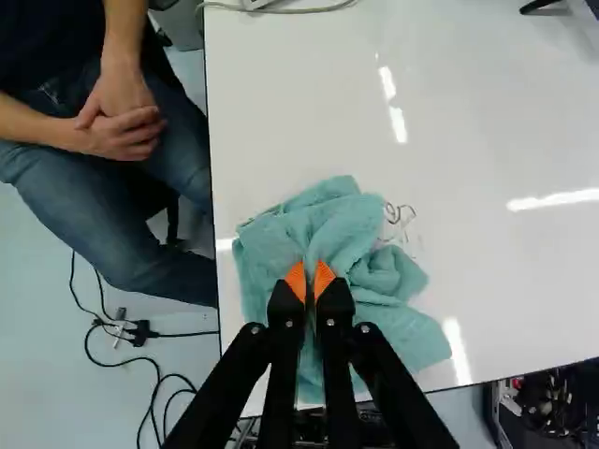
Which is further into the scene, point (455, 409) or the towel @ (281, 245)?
point (455, 409)

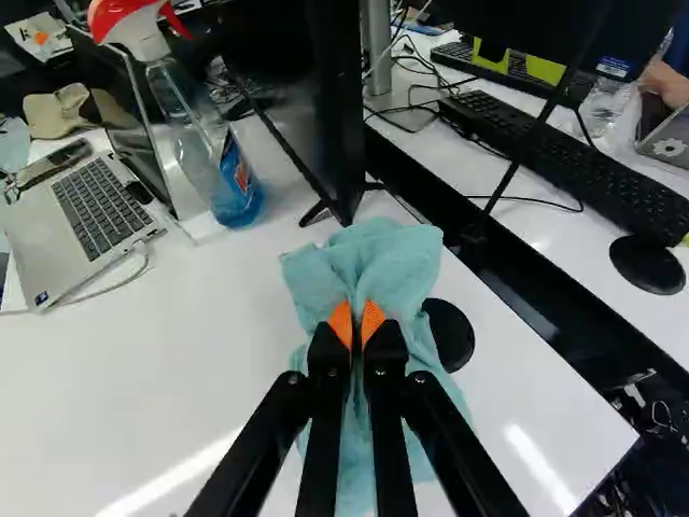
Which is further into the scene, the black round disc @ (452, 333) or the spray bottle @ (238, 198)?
the spray bottle

